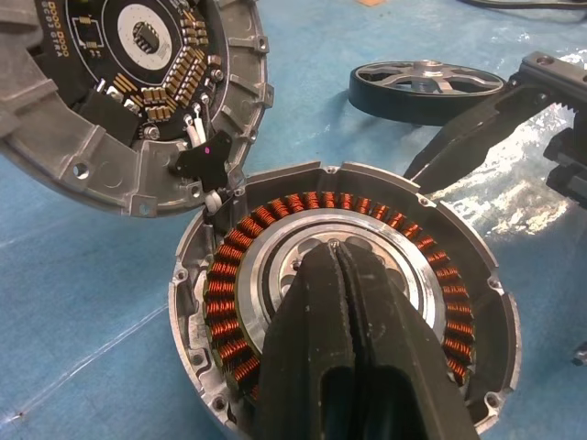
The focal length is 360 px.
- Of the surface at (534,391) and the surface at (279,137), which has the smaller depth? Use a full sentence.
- Of the surface at (534,391) and the surface at (279,137), the lower depth value goes to the surface at (534,391).
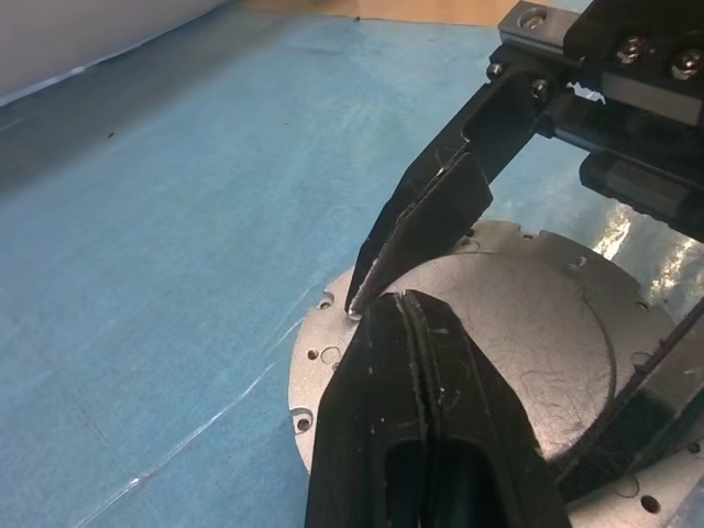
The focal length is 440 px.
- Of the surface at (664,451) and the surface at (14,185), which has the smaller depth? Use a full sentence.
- Of the surface at (664,451) and the surface at (14,185), the lower depth value goes to the surface at (664,451).
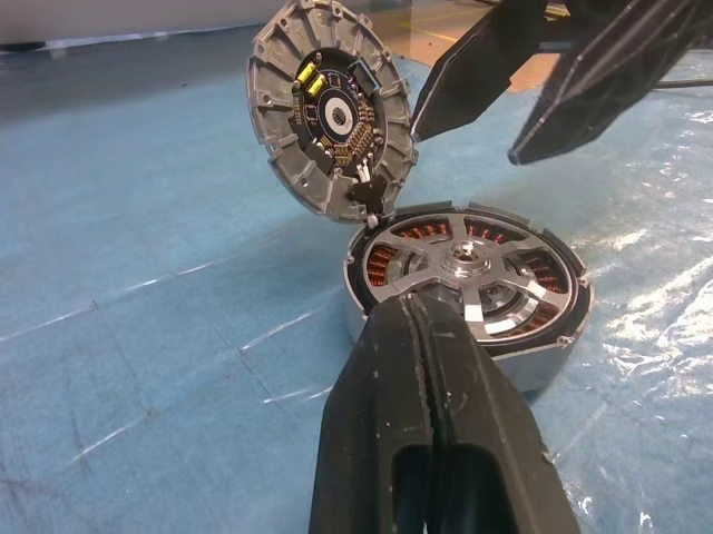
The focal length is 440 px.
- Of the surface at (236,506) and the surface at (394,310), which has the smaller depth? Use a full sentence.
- Of the surface at (236,506) and the surface at (394,310), the lower depth value goes to the surface at (394,310).
